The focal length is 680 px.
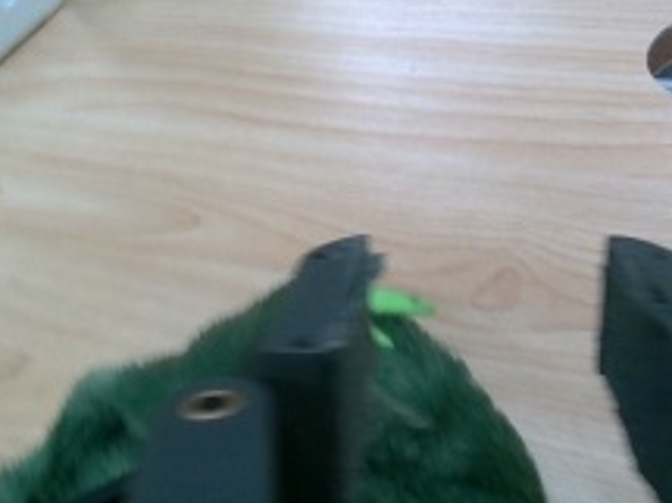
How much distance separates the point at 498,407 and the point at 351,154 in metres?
0.11

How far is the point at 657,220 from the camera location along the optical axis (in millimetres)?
173

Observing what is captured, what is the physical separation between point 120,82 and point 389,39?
12.0 cm

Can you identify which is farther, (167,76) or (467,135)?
(167,76)

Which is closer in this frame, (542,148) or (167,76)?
(542,148)

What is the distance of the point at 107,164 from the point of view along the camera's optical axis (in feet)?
0.89

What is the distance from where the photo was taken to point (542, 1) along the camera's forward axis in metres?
0.25

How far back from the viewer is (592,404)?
0.487 ft

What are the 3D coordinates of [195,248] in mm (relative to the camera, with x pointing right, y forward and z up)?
(-44, 226, 1)

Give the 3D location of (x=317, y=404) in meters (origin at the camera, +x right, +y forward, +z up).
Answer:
(-0.002, 0.073, -0.016)

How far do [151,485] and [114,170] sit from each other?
8.76 inches

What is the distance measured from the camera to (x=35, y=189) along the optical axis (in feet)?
0.91

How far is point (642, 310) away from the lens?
8.1 cm

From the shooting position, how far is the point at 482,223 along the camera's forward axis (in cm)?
19.3

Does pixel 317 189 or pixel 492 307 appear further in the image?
pixel 317 189

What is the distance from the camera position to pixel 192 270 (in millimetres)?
220

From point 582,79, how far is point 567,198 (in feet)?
0.18
